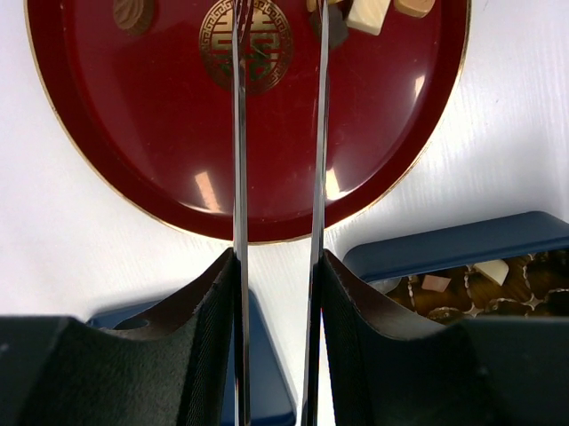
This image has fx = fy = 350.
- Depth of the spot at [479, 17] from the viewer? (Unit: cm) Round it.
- 24 cm
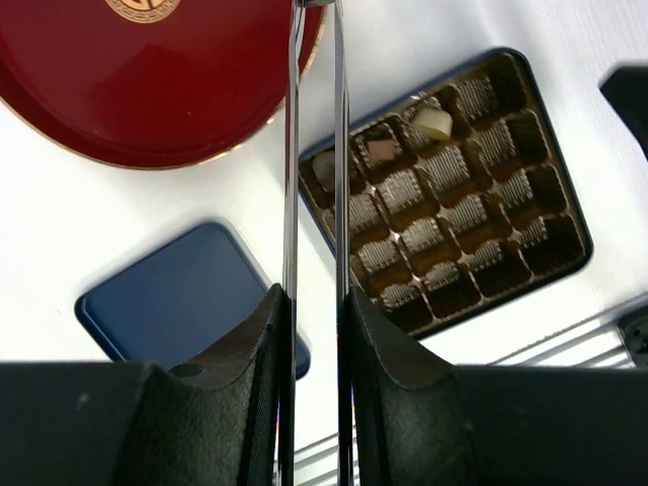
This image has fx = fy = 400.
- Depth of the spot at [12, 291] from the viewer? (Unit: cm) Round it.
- 40 cm
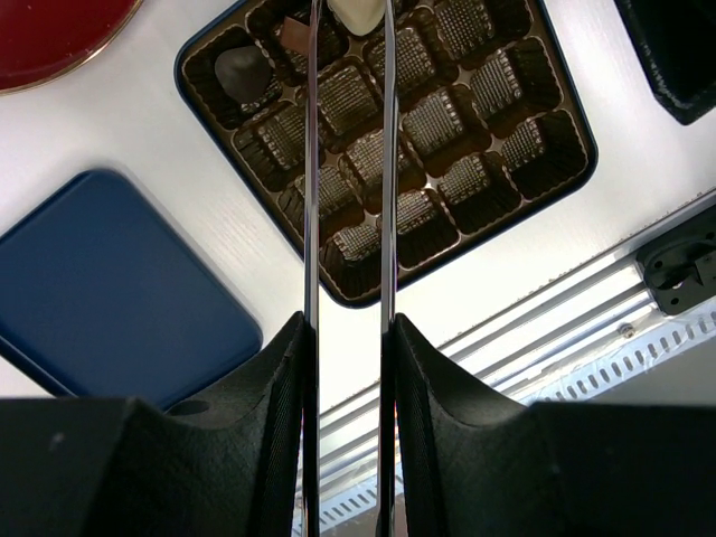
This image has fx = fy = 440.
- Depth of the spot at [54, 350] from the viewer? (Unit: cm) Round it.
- 37 cm
